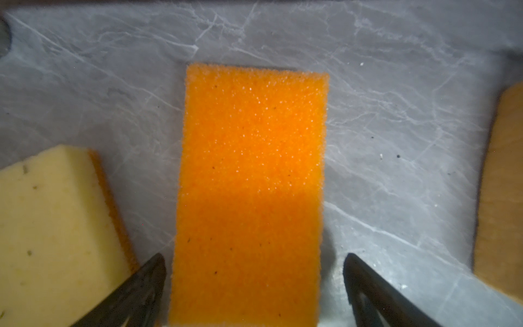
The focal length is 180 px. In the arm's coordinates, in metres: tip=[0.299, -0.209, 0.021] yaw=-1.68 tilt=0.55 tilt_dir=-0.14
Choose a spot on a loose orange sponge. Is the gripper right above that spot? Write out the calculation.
Loose orange sponge: pixel (252, 169)
Spot straight below the gripper: (253, 266)
Error right in the image ~ -0.001 m
Error up in the image ~ 0.046 m
Image right, in the arm's axes = (cos(yaw), sin(yaw)) = (cos(-1.68), sin(-1.68)) = (-0.109, -0.994)
Image up, in the arm's axes = (-sin(yaw), cos(yaw)) = (0.994, -0.109)
Move = error right * image right + error up * image up = -0.001 * (-0.109, -0.994) + 0.046 * (0.994, -0.109) = (0.046, -0.004) m
Goal = tip + move = (0.299, -0.209) + (0.046, -0.004) = (0.345, -0.213) m
Length of the move = sqrt(0.046**2 + (-0.004)**2) = 0.046 m
Lined up (within 0.02 m)? 0.046 >= 0.02, so no
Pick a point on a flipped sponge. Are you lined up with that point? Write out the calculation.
Flipped sponge: pixel (51, 226)
Spot straight below the gripper: (253, 266)
Error right in the image ~ -0.092 m
Error up in the image ~ 0.022 m
Image right, in the arm's axes = (cos(yaw), sin(yaw)) = (cos(-1.68), sin(-1.68)) = (-0.109, -0.994)
Image up, in the arm's axes = (-sin(yaw), cos(yaw)) = (0.994, -0.109)
Move = error right * image right + error up * image up = -0.092 * (-0.109, -0.994) + 0.022 * (0.994, -0.109) = (0.032, 0.089) m
Goal = tip + move = (0.299, -0.209) + (0.032, 0.089) = (0.331, -0.120) m
Length of the move = sqrt(0.032**2 + 0.089**2) = 0.095 m
Lined up (within 0.02 m)? 0.095 >= 0.02, so no
